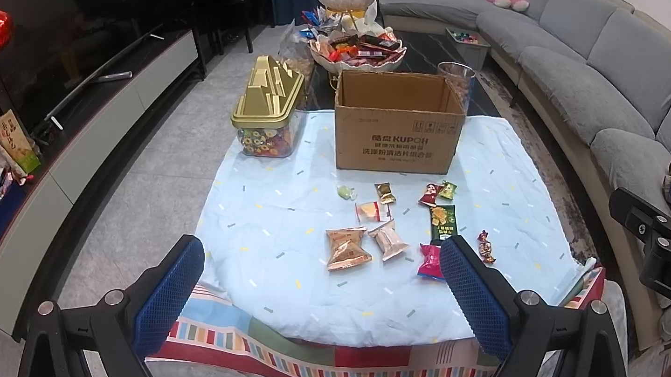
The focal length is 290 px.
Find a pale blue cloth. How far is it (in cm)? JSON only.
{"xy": [279, 259], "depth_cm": 43.9}
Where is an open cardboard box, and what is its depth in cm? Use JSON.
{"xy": [397, 138], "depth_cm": 50.4}
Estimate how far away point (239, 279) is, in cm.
41.1
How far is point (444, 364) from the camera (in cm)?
38.2
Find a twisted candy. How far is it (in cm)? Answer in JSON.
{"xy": [487, 247], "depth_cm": 40.2}
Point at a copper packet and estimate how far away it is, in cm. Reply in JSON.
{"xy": [346, 250], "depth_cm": 40.9}
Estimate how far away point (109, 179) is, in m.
1.110
